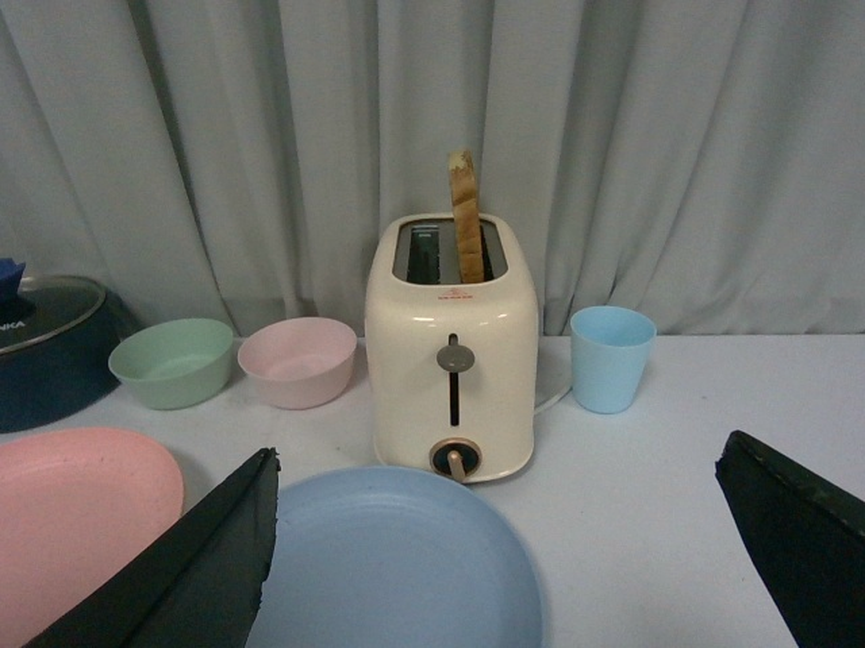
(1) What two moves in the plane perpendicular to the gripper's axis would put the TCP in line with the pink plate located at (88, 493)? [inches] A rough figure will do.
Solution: left 11 and down 10
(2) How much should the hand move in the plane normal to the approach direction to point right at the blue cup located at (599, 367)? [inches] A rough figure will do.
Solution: right 5 and down 8
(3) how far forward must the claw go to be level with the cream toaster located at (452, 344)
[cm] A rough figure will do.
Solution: 22
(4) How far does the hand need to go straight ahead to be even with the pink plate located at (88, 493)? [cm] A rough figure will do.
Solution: 23
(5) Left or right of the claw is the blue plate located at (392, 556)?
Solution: left
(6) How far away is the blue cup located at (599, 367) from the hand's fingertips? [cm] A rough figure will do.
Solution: 41
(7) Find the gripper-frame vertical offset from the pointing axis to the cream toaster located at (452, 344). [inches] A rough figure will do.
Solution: down 4
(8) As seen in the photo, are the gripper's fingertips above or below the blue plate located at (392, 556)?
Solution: above
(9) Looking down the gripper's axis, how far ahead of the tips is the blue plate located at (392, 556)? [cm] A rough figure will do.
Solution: 17
